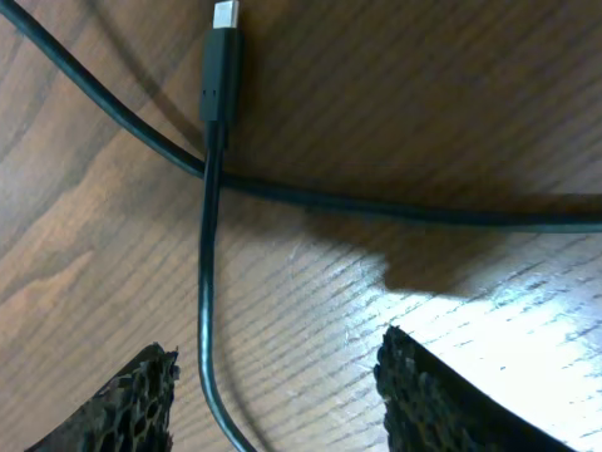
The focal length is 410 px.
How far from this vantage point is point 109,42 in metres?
0.112

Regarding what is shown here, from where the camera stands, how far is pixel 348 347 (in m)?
0.123

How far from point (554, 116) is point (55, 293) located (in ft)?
0.554

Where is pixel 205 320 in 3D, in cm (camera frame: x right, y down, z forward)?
(-2.9, 2.8, 11.9)

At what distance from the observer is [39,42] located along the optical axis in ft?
0.360

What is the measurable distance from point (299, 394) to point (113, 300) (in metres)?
0.074

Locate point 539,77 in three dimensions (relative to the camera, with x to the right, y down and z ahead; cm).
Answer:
(5.0, -3.1, 9.0)

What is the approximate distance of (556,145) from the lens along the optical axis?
0.093 meters

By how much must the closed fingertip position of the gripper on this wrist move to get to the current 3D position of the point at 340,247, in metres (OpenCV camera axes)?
(0.020, -0.028, 0.019)

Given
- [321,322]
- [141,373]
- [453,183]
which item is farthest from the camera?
[321,322]

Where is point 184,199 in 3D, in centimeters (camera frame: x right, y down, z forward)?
(-3.6, -0.8, 12.2)

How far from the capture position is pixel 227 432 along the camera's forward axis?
13.8 cm

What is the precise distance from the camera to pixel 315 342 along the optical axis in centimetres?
12.6

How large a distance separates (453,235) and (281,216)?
4.5 centimetres

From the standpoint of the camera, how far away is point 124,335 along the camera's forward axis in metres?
0.148

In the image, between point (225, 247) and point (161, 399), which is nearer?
point (161, 399)

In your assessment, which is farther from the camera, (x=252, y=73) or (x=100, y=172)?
(x=100, y=172)

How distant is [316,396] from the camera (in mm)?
132

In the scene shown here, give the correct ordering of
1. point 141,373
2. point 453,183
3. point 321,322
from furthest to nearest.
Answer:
point 321,322 > point 453,183 > point 141,373

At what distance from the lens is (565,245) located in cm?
9.9

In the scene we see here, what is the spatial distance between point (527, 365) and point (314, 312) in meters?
0.057

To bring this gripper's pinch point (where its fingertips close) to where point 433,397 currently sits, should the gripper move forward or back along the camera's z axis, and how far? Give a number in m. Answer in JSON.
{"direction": "back", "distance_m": 0.023}

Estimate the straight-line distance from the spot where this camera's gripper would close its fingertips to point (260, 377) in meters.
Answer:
0.045

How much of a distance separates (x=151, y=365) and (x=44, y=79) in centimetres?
9.8

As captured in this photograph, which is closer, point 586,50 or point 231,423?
point 586,50

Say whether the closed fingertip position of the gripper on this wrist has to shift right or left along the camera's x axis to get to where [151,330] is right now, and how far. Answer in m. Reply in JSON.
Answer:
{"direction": "left", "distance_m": 0.045}

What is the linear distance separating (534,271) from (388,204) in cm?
3.8
